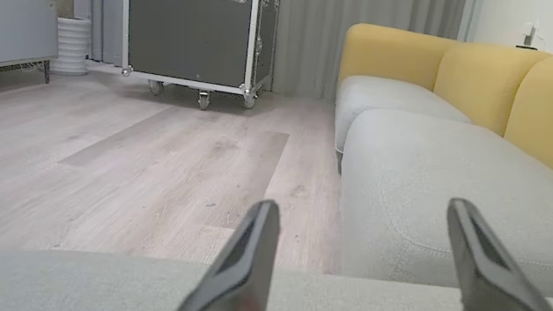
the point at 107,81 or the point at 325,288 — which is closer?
the point at 325,288

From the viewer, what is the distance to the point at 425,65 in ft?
8.827

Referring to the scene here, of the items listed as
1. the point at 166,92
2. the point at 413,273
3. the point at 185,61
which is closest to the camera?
the point at 413,273

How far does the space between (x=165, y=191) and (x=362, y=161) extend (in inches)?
28.56

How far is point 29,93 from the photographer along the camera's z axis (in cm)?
256.4

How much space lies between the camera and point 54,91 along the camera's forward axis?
8.806ft

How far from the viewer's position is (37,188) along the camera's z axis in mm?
1447

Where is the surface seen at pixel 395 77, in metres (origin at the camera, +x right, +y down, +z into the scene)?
(0.776, -0.511, 2.756)

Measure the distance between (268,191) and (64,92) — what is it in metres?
1.639

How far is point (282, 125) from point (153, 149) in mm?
870

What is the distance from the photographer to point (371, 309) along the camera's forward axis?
381 mm

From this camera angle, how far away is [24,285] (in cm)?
40.0

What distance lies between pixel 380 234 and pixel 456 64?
193.0 centimetres

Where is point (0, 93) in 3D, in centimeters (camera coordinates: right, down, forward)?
(-138.7, -31.0, 246.9)

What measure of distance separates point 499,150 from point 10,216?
1.349 m

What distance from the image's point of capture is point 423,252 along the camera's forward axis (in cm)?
60.1

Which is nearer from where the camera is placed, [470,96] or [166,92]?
[470,96]

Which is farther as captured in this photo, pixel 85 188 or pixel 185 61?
pixel 185 61

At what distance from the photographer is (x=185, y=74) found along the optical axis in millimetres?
2670

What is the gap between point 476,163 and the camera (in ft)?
3.157

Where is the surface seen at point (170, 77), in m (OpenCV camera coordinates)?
(-0.601, -0.448, 2.686)

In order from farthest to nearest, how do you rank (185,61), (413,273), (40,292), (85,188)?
(185,61) > (85,188) > (413,273) > (40,292)

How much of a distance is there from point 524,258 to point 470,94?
156.2 centimetres
